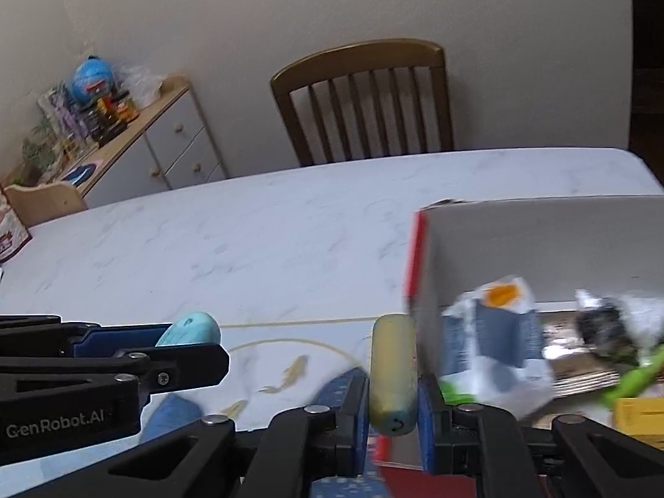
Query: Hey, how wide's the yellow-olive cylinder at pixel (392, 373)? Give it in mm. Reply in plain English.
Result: The yellow-olive cylinder at pixel (392, 373) is roughly 15 mm across.
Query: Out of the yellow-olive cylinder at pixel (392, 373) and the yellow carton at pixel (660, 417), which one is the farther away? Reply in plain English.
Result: Of the yellow-olive cylinder at pixel (392, 373) and the yellow carton at pixel (660, 417), the more remote from the camera is the yellow carton.
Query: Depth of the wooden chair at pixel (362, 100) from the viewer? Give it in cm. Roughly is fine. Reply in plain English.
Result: Seen from the camera, the wooden chair at pixel (362, 100) lies at a depth of 117 cm.
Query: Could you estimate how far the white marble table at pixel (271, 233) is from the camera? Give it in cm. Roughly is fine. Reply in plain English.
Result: Along the camera's viewing axis, the white marble table at pixel (271, 233) is 56 cm out.
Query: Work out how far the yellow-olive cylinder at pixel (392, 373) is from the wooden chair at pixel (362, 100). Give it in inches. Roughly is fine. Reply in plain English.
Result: A straight line from the yellow-olive cylinder at pixel (392, 373) to the wooden chair at pixel (362, 100) would be 45 in long.
